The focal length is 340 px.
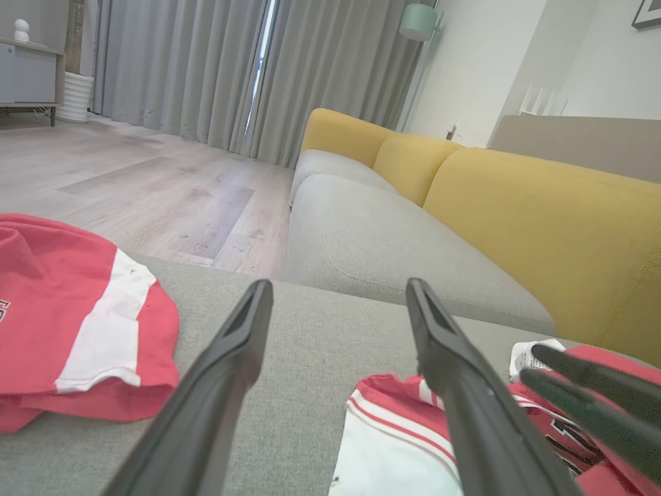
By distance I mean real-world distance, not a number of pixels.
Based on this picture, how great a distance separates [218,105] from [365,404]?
3621mm

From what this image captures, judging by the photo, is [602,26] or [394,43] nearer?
[602,26]

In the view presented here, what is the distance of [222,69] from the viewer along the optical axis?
3242 millimetres

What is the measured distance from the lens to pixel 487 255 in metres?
1.085

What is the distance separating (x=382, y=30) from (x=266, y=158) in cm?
166.2

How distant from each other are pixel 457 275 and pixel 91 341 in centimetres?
65.8

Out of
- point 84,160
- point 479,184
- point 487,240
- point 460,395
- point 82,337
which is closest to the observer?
point 460,395

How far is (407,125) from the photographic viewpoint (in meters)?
3.225

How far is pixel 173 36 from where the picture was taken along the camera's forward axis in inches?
122.78

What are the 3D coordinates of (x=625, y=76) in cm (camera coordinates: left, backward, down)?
(-127.1, -140.0, -74.3)

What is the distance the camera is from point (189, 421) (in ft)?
0.204

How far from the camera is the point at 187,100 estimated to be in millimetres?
3296

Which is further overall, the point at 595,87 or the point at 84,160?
the point at 84,160

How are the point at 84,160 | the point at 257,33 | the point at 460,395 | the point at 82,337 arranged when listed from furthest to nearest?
the point at 257,33, the point at 84,160, the point at 82,337, the point at 460,395

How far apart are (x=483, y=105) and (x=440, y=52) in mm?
1207

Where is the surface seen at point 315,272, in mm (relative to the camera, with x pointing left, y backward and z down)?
(31, -677, 50)

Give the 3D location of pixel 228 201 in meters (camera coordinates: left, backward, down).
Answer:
(0.576, -1.926, -0.261)

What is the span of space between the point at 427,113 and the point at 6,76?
2.774 meters

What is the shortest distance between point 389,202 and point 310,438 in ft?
3.696

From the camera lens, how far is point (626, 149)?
1044mm

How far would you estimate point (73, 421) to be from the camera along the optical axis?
183 millimetres

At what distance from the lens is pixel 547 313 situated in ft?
2.434

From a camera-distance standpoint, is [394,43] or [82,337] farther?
[394,43]
